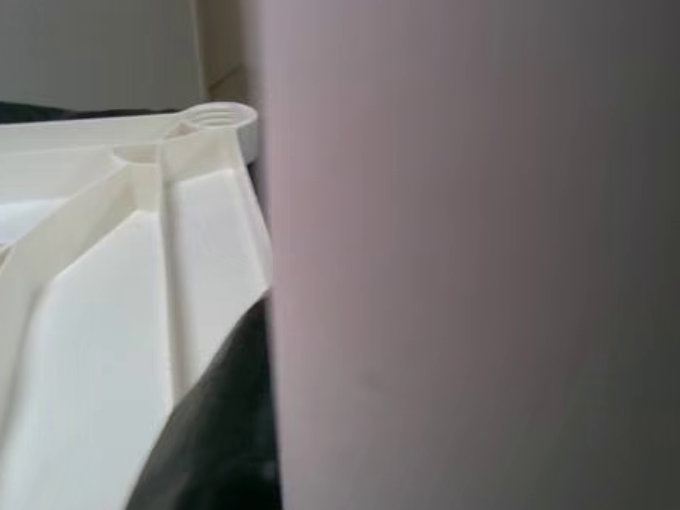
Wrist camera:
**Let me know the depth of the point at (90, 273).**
It's 35 cm away.

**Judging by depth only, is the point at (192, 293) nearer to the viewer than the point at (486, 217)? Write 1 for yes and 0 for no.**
0

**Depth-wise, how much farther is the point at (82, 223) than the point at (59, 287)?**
5 cm, approximately.

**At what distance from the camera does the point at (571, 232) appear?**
5 cm from the camera.

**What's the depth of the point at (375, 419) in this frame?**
I'd estimate 5 cm.

